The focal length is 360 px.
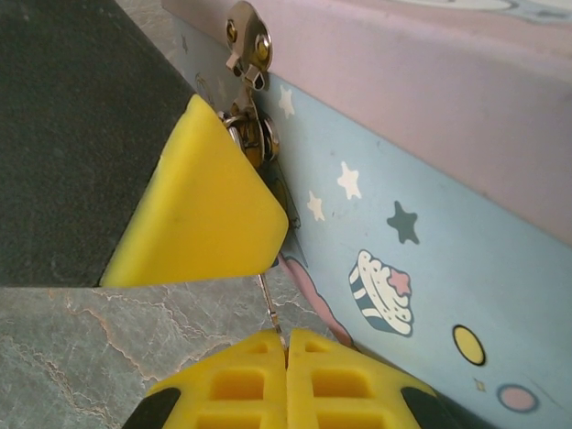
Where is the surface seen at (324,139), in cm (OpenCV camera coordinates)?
(0.7, -1.4, 6.6)

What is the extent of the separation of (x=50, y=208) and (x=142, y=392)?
190mm

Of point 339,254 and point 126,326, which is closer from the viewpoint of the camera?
point 339,254

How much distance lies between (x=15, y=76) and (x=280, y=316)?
0.163m

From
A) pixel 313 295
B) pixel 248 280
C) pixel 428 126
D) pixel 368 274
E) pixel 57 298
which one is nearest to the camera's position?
pixel 428 126

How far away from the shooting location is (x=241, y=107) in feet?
0.283

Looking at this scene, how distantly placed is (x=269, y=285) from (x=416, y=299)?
0.481 ft

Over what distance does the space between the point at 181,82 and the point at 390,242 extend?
4.4cm

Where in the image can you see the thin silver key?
(269, 303)

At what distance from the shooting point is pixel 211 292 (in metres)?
0.215

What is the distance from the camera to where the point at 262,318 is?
194 mm

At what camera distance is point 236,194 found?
70 millimetres

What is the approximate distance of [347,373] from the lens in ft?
0.236

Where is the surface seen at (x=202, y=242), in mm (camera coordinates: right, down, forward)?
(-16, 5, 67)

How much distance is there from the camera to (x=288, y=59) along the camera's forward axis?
0.066 metres

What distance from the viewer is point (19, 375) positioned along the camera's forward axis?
0.251m

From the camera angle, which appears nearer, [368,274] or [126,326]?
[368,274]

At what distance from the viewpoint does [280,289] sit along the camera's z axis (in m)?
0.198

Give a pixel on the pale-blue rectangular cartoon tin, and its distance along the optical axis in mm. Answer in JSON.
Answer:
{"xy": [413, 207], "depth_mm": 53}

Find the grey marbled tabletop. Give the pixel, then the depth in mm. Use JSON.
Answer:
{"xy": [102, 345], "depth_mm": 232}
